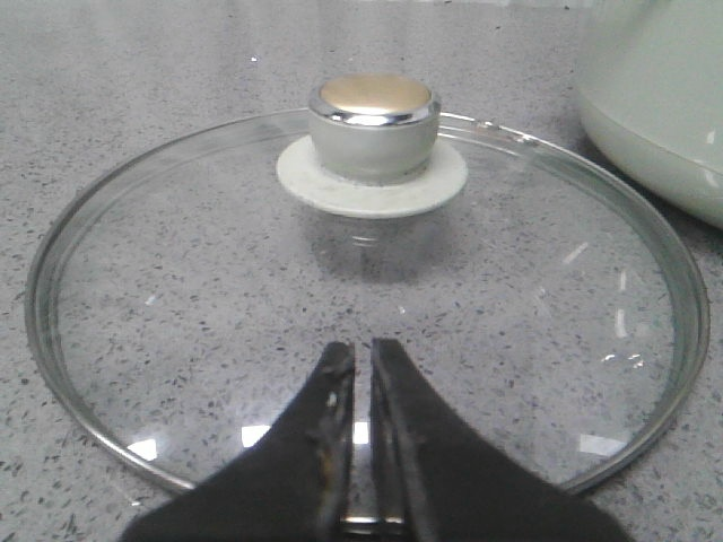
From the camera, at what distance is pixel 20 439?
15.2 centimetres

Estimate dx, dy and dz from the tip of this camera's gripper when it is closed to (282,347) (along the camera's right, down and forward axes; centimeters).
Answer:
(-2.5, -0.1, 6.5)

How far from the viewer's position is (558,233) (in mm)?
238

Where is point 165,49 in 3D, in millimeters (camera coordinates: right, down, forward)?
(-153, -156, 438)

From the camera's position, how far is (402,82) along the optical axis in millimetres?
197

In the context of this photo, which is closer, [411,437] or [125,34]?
[411,437]

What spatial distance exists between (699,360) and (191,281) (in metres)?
0.173

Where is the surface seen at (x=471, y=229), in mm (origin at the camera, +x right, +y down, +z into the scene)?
(47, -8, 239)

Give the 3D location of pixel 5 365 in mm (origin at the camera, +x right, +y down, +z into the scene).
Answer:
(-110, 36, 173)

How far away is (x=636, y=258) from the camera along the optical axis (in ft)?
0.735

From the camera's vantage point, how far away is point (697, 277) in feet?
0.671

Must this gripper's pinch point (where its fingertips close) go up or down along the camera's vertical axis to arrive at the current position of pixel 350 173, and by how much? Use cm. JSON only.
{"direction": "up", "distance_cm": 5.8}

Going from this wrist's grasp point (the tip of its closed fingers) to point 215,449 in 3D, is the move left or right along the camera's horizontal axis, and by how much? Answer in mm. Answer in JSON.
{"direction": "left", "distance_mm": 39}

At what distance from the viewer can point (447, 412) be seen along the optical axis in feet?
0.274

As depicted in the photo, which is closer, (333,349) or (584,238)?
(333,349)

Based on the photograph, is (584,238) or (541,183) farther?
(541,183)

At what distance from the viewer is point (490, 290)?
0.206 metres

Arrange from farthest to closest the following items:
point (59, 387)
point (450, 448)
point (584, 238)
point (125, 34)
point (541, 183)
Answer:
1. point (125, 34)
2. point (541, 183)
3. point (584, 238)
4. point (59, 387)
5. point (450, 448)

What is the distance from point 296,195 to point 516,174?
0.138 meters

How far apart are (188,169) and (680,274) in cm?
22.2

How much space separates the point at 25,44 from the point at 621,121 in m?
0.438

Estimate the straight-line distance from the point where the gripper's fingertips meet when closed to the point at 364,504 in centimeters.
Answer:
3.6

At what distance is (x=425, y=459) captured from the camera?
6.9cm

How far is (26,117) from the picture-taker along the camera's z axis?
325mm

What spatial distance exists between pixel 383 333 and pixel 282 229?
7.4 centimetres

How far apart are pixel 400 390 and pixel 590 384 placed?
10.5cm

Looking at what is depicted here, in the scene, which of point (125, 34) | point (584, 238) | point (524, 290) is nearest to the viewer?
point (524, 290)
